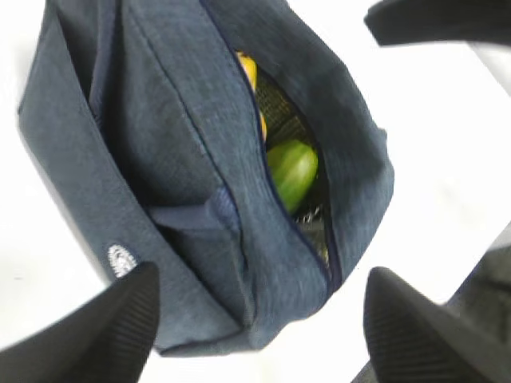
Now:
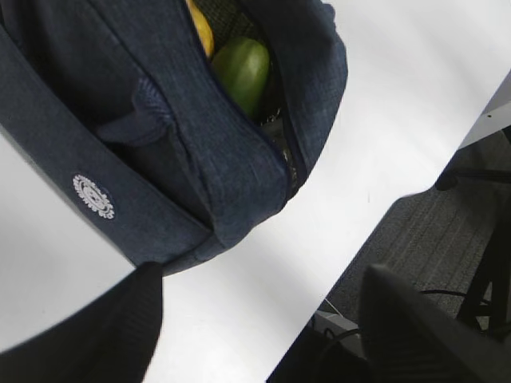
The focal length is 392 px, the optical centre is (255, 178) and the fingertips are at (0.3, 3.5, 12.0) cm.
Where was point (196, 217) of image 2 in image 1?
[228, 312]
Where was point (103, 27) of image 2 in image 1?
[195, 137]
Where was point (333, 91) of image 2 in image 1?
[378, 209]
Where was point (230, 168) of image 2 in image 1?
[280, 281]
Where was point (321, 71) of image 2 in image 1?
[369, 188]
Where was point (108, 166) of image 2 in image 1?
[152, 246]
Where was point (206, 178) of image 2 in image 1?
[258, 288]
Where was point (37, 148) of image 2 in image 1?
[81, 211]
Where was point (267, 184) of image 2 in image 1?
[309, 296]
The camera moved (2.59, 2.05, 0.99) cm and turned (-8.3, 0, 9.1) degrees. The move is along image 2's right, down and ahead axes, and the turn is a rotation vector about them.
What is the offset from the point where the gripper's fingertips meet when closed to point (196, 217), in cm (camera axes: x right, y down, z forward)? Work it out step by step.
Match in image 1: (228, 312)
Lens distortion: small
Without the rotation = (228, 312) rotated by (8.3, 0, -9.1) degrees = (245, 254)
Disparity in x = 245 - 196 = 49 px
Pixels from centre = 245 - 255 = -10 px
Depth = (focal length * move right - pixels from centre * move ahead) / disparity = (392 * 2.59 - (-10) * 0.99) / 49 = (1015.28 - (-9.9)) / 49 = 1025.18 / 49 = 20.9 cm
Right of the camera = (x - centre x) * depth / focal length = (196 - 255) * 20.9 / 392 = -3.1 cm
Down from the camera = (y - centre y) * depth / focal length = (217 - 178) * 20.9 / 392 = 2.1 cm
Offset = (right, down, depth) - fingertips = (-3.1, 2.1, 20.9) - (0.3, 3.5, 12.0) = (-3.4, -1.4, 8.9) cm
Between the fingers? no
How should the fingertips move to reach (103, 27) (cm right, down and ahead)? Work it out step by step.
Match in image 1: (195, 137)
Lens distortion: small
Without the rotation = (195, 137) rotated by (8.3, 0, -9.1) degrees = (183, 89)
Disparity in x = 183 - 103 = 80 px
Pixels from centre = 183 - 255 = -72 px
Depth = (focal length * move right - pixels from centre * move ahead) / disparity = (392 * 2.59 - (-72) * 0.99) / 80 = (1015.28 - (-71.28)) / 80 = 1086.56 / 80 = 13.6 cm
Right of the camera = (x - centre x) * depth / focal length = (103 - 255) * 13.6 / 392 = -5.3 cm
Down from the camera = (y - centre y) * depth / focal length = (27 - 178) * 13.6 / 392 = -5.2 cm
Offset = (right, down, depth) - fingertips = (-5.3, -5.2, 13.6) - (0.3, 3.5, 12.0) = (-5.6, -8.7, 1.6) cm
Between the fingers? no
